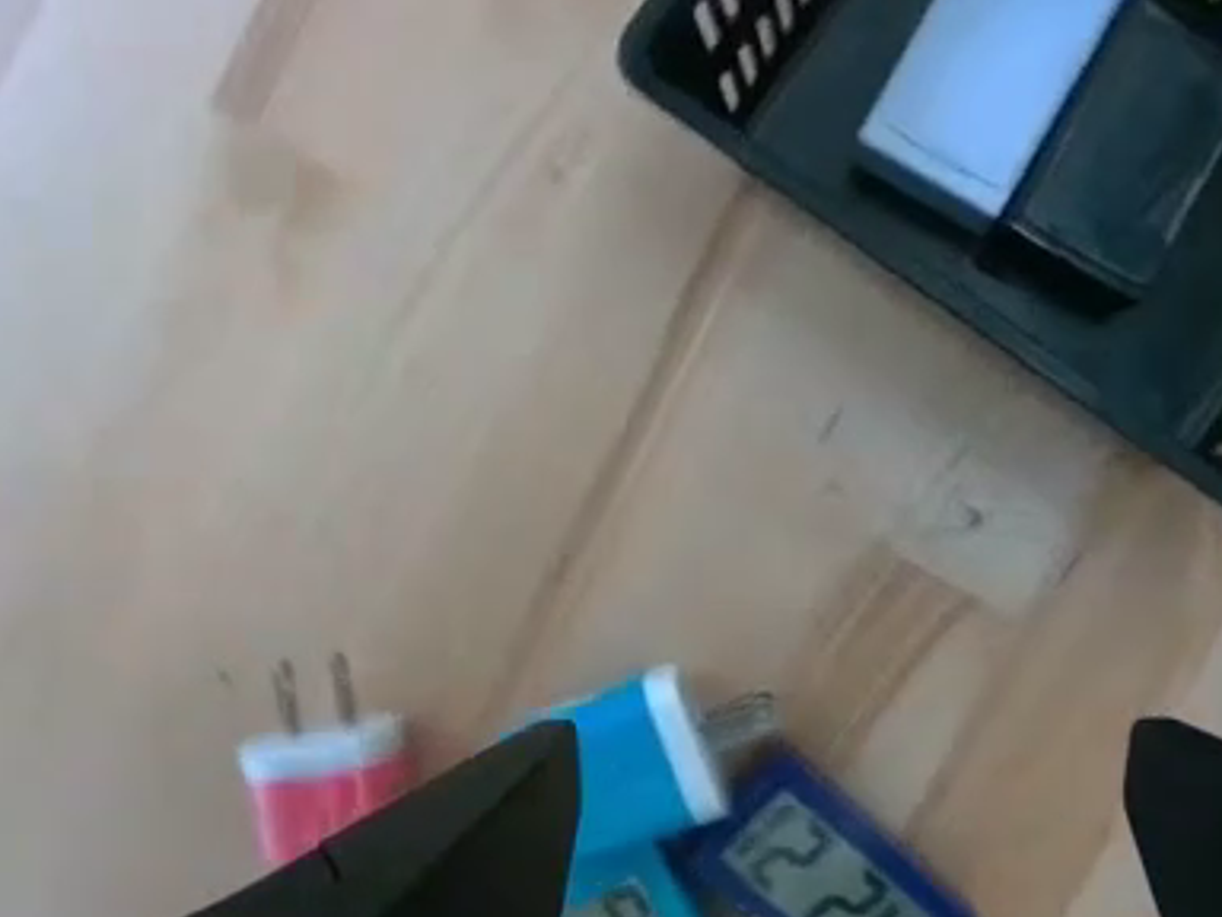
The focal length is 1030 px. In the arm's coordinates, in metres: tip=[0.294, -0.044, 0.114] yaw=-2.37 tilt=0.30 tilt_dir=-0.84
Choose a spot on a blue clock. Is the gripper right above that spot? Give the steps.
Blue clock: pixel (800, 858)
Spot straight below the gripper: (803, 630)
Gap right in the picture ≈ -0.001 m
Gap up in the picture ≈ -0.050 m
Picture right, in the arm's axes = (cos(yaw), sin(yaw)) = (cos(-2.37), sin(-2.37)) = (-0.717, -0.697)
Picture up, in the arm's axes = (-sin(yaw), cos(yaw)) = (0.697, -0.717)
Move = gap right × picture right + gap up × picture up = -0.001 × (-0.717, -0.697) + (-0.050) × (0.697, -0.717) = (-0.034, 0.037) m
Target = tip + move = (0.294, -0.044) + (-0.034, 0.037) = (0.260, -0.007) m
Distance to move = √((-0.034)² + 0.037²) = 0.050 m
Lined up (within 0.02 m)? 0.050 ≥ 0.02, so no
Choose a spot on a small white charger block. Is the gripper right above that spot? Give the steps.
Small white charger block: pixel (984, 78)
Spot straight below the gripper: (803, 630)
Gap right in the picture ≈ 0.038 m
Gap up in the picture ≈ 0.118 m
Picture right, in the arm's axes = (cos(yaw), sin(yaw)) = (cos(-2.37), sin(-2.37)) = (-0.717, -0.697)
Picture up, in the arm's axes = (-sin(yaw), cos(yaw)) = (0.697, -0.717)
Move = gap right × picture right + gap up × picture up = 0.038 × (-0.717, -0.697) + 0.118 × (0.697, -0.717) = (0.055, -0.111) m
Target = tip + move = (0.294, -0.044) + (0.055, -0.111) = (0.349, -0.155) m
Distance to move = √(0.055² + (-0.111)²) = 0.124 m
Lined up (within 0.02 m)? 0.124 ≥ 0.02, so no
